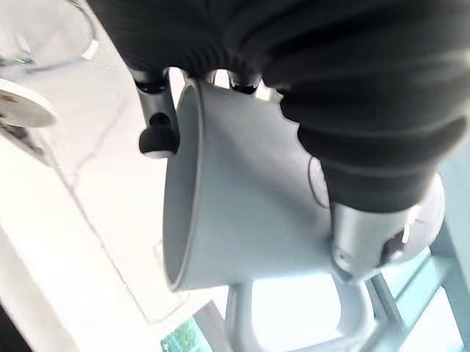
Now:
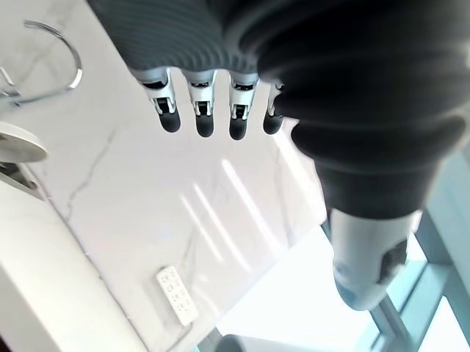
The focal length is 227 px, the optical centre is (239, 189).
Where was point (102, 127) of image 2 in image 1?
[111, 99]
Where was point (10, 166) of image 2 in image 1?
[20, 130]
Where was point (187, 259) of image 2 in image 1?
hidden
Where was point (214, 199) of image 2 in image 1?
hidden
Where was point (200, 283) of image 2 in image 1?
hidden
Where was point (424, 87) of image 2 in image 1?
on the gripper
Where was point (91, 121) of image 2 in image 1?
[100, 93]
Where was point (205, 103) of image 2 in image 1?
moved
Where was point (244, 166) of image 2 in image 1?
hidden
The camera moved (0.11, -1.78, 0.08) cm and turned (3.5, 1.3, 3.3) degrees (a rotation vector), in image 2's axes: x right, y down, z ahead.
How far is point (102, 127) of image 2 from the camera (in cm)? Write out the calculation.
Match in image 1: (111, 99)
Lens distortion: small
Without the rotation = (111, 99) rotated by (-3.5, -1.3, -3.3) degrees = (102, 121)
Disparity in y = 121 - 127 = -6 px, too small to triangulate
Depth by eye ~ 78.7 cm
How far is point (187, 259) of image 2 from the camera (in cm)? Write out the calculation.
Match in image 1: hidden, so can't triangulate
Depth by eye ~ 82.4 cm
